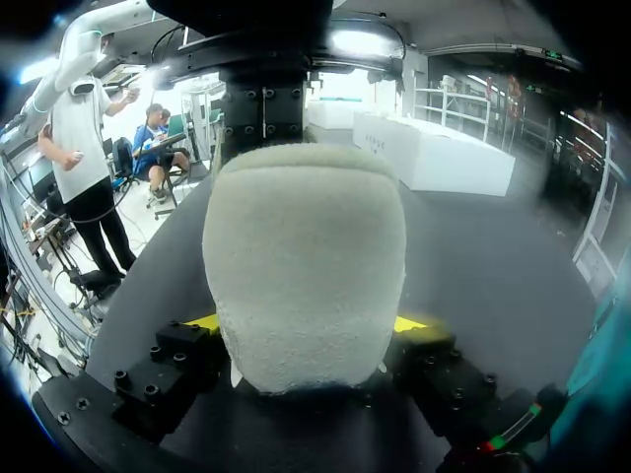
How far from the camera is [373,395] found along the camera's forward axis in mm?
91

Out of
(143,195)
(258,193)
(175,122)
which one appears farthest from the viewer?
(143,195)

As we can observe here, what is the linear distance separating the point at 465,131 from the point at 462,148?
12.986 ft

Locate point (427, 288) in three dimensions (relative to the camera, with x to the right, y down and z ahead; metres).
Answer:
(0.100, 0.043, 0.152)

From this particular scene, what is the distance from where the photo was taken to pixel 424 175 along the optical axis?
289mm

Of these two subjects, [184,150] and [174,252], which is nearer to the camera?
[174,252]

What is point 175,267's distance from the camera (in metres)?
0.180

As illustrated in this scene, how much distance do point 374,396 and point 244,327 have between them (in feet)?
0.301

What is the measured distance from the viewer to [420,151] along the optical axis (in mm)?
264

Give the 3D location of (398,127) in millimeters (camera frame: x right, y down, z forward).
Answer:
(158, -194, 306)

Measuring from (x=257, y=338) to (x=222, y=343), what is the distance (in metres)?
0.035

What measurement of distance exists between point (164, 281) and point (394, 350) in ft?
0.656

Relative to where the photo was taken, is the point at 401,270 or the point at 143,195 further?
the point at 143,195

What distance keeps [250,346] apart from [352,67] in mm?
143

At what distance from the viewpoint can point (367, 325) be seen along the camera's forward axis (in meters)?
0.062

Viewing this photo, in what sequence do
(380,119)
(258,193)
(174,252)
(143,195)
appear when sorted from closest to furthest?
(258,193) → (174,252) → (380,119) → (143,195)

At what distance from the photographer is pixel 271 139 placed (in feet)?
0.332

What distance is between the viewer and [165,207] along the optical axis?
6.501ft

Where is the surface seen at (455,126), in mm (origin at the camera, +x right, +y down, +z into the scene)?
(2794, -2114, 2799)

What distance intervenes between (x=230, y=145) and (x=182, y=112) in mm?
2104

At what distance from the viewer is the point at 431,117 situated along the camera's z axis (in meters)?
3.413

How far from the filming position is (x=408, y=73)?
10.268ft

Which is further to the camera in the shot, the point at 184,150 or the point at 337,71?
the point at 184,150
